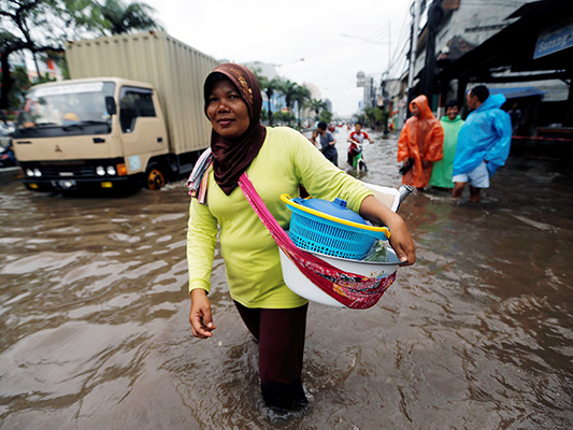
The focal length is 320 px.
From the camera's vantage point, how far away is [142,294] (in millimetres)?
3109

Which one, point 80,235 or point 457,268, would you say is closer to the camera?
point 457,268

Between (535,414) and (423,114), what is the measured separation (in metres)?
4.86

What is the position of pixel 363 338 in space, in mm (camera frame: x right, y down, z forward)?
(589, 938, 2436)

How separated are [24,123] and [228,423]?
714 centimetres

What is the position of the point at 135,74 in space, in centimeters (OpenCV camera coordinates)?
(-347, -323, 727)

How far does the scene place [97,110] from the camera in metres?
6.01

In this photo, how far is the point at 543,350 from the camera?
2.22 m

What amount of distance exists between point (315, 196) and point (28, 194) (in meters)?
9.04

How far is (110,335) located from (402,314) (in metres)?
2.40

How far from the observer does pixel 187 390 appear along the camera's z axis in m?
2.00

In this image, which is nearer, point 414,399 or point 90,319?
point 414,399

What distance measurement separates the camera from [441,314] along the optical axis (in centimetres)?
268

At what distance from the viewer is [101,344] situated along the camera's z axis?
242 cm

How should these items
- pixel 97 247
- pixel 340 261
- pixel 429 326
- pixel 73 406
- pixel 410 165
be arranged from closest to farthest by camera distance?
pixel 340 261, pixel 73 406, pixel 429 326, pixel 97 247, pixel 410 165

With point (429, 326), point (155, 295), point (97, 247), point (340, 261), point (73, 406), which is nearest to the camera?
point (340, 261)

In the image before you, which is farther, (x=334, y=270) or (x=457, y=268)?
(x=457, y=268)

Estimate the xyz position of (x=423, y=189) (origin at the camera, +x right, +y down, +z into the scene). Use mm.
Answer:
(2944, -548, 6914)

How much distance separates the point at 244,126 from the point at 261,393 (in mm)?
1504

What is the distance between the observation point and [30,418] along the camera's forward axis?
1808mm

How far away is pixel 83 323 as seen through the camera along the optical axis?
2.67 m

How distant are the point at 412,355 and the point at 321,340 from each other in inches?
25.2

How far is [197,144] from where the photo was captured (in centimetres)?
891
